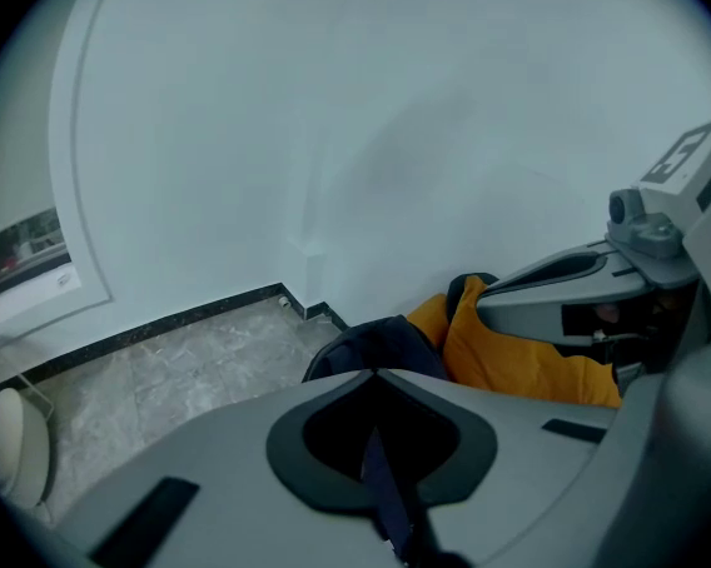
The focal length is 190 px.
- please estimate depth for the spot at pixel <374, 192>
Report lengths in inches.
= 24.3
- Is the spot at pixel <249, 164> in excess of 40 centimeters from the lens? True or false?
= True
